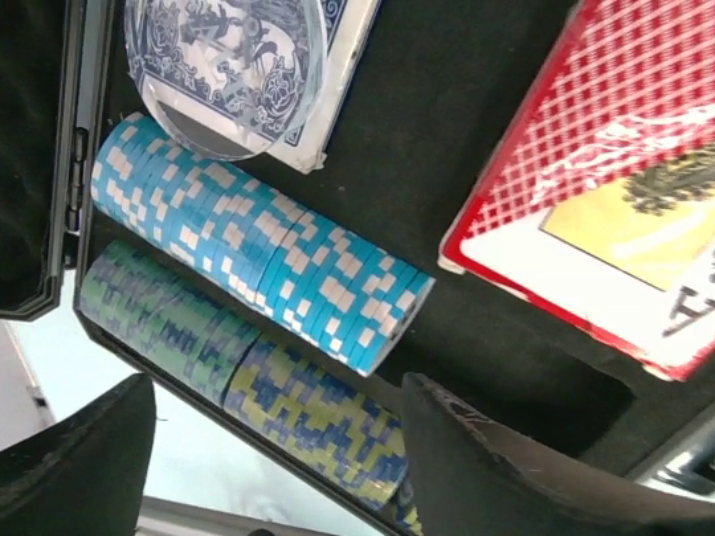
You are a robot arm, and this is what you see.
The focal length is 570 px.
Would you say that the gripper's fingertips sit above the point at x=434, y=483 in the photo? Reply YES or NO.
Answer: YES
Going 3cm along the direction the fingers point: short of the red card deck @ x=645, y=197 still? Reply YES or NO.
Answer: NO
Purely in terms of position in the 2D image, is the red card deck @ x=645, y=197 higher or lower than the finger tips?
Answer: Higher
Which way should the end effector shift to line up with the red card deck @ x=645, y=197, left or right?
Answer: Right
